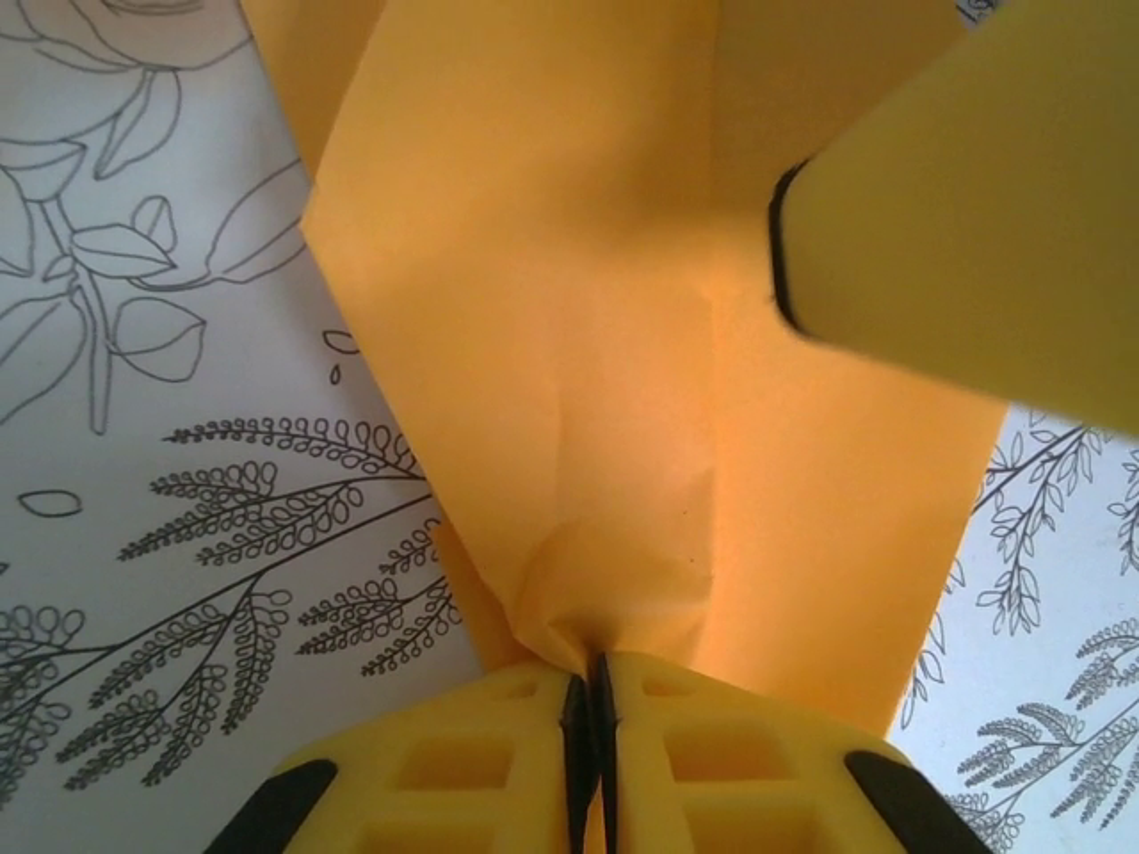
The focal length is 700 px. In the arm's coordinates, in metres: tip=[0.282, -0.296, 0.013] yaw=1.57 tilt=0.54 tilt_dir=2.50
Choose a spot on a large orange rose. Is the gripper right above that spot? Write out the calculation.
Large orange rose: pixel (161, 34)
Going straight down, the gripper lands at: (587, 680)
Offset right in the image ≈ -0.049 m
Offset up in the image ≈ 0.078 m
Image right, in the arm's axes = (cos(yaw), sin(yaw)) = (cos(1.57), sin(1.57)) = (0.001, 1.000)
Image up, in the arm's axes = (-sin(yaw), cos(yaw)) = (-1.000, 0.001)
Move = offset right * image right + offset up * image up = -0.049 * (0.001, 1.000) + 0.078 * (-1.000, 0.001) = (-0.078, -0.049) m
Target = tip + move = (0.282, -0.296) + (-0.078, -0.049) = (0.204, -0.345) m
Length of the move = sqrt((-0.078)^2 + (-0.049)^2) = 0.092 m
Lined up (within 0.02 m)? 0.092 >= 0.02, so no
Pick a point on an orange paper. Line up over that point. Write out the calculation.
Orange paper: pixel (705, 490)
Going straight down, the gripper lands at: (587, 680)
Offset right in the image ≈ 0.017 m
Offset up in the image ≈ 0.026 m
Image right, in the arm's axes = (cos(yaw), sin(yaw)) = (cos(1.57), sin(1.57)) = (0.001, 1.000)
Image up, in the arm's axes = (-sin(yaw), cos(yaw)) = (-1.000, 0.001)
Move = offset right * image right + offset up * image up = 0.017 * (0.001, 1.000) + 0.026 * (-1.000, 0.001) = (-0.026, 0.017) m
Target = tip + move = (0.282, -0.296) + (-0.026, 0.017) = (0.256, -0.279) m
Length of the move = sqrt((-0.026)^2 + 0.017^2) = 0.031 m
Lined up to begin with (within 0.02 m)? 0.031 >= 0.02, so no
